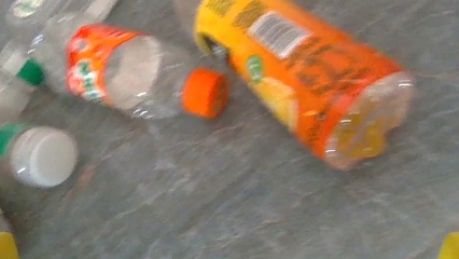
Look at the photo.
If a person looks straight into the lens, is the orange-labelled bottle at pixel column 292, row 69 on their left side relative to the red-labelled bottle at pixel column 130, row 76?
Yes.
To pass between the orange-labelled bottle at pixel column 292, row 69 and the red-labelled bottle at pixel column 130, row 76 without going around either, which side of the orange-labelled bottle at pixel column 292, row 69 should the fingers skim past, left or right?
Left.
